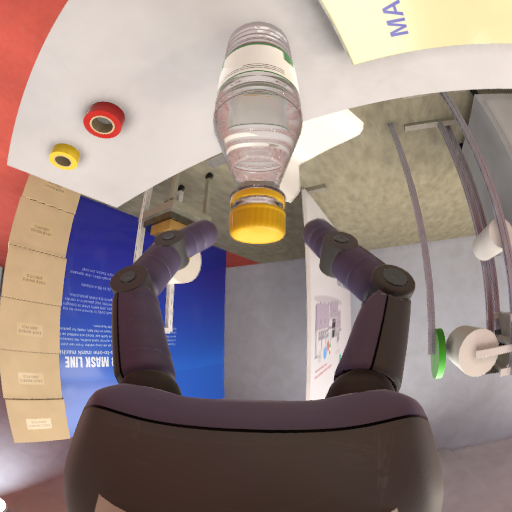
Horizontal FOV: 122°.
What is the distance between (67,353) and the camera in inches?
78.65

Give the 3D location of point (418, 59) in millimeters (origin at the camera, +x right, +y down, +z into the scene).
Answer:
(188, -227, 166)

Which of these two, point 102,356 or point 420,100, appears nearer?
point 420,100

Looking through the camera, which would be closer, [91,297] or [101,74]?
[101,74]

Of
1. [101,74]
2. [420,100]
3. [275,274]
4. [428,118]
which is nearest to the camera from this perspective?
[101,74]

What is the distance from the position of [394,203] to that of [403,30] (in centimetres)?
302.1

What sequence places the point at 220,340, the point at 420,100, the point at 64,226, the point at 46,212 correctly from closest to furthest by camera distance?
the point at 420,100 < the point at 46,212 < the point at 64,226 < the point at 220,340

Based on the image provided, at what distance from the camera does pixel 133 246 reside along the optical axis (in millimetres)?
3053

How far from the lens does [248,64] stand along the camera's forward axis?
131mm

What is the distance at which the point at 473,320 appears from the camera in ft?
10.54

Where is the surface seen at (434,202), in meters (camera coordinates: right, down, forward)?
(2.318, -0.695, 2.477)

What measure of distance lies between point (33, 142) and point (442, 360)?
165.1cm

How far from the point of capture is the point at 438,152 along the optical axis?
5.185 feet

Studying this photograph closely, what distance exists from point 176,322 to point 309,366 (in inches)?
92.46

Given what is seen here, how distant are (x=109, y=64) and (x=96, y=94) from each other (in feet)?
0.19

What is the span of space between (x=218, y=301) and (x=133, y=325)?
4.55 meters

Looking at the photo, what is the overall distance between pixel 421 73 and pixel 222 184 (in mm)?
2334

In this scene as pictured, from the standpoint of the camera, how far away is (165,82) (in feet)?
0.75

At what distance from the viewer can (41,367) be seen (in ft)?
4.49

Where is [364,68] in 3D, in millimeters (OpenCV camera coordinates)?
(127, -219, 201)

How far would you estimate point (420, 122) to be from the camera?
129.8cm

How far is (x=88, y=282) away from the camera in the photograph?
240.9 cm

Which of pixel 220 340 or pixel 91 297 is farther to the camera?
pixel 220 340
